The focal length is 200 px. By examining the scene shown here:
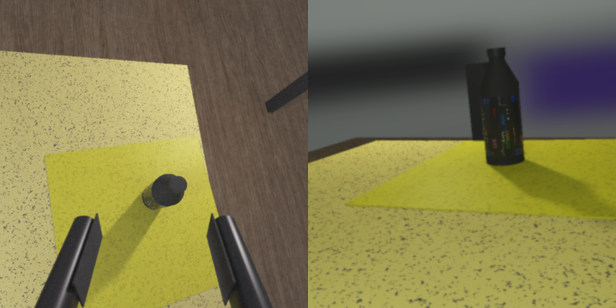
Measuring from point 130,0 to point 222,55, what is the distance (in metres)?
0.970

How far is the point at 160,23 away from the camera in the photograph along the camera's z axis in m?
1.968

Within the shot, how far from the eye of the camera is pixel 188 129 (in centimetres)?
61.2

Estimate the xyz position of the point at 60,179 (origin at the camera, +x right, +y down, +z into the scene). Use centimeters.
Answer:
(-22.0, 6.2, 48.3)

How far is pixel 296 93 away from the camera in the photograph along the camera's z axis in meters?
1.668

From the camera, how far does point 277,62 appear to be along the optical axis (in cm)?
219.8

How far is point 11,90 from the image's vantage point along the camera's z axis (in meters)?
0.528

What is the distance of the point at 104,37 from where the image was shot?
1769 mm

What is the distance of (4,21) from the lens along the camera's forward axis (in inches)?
63.18

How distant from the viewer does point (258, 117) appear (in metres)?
1.900

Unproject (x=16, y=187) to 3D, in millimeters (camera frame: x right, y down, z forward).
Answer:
(-306, 77, 459)

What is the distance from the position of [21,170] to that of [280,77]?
8.084 ft

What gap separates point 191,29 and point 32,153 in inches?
80.74

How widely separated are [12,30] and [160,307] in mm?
1987

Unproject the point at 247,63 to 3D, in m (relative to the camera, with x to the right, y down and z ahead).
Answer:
(0.936, -0.891, 2.084)

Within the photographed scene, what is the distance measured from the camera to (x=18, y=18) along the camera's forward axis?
1637mm
